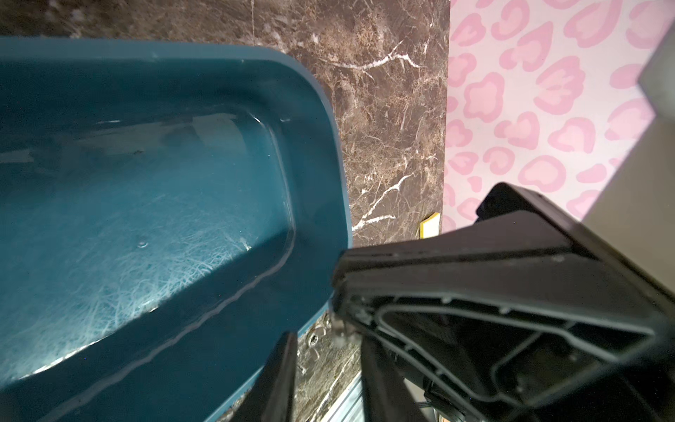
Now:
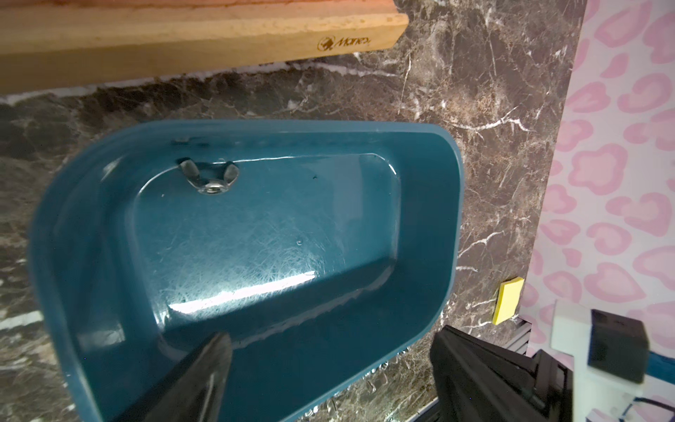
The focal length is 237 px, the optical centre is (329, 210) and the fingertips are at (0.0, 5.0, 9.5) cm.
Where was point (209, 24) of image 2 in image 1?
out of view
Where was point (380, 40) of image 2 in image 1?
out of view
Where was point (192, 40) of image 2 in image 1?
out of view
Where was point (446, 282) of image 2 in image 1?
[345, 234]
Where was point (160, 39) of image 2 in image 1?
out of view
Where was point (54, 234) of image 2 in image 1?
out of view
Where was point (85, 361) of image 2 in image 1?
out of view
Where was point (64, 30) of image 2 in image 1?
out of view
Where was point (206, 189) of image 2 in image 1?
out of view
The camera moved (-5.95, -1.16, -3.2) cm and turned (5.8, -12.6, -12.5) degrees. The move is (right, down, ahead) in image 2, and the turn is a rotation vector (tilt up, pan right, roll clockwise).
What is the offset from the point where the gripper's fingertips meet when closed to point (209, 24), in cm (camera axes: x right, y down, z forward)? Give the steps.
In image 1: out of view, so can't triangulate
Depth ≈ 9.4 cm
Right of the camera ≈ -4.8 cm
Down from the camera ≈ -7.0 cm
Offset = (right, down, depth) - fingertips = (-4.8, -7.0, 9.4) - (0.0, 5.0, 9.5) = (-4.8, -12.0, -0.1) cm
Between the fingers? no
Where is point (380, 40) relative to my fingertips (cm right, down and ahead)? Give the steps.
In image 1: out of view, so can't triangulate
Depth ≈ 14.6 cm
Right of the camera ≈ 3.2 cm
Down from the camera ≈ -9.9 cm
Offset = (right, down, depth) - fingertips = (3.2, -9.9, 14.6) - (0.0, 5.0, 9.5) = (3.2, -14.9, 5.1) cm
Between the fingers? no
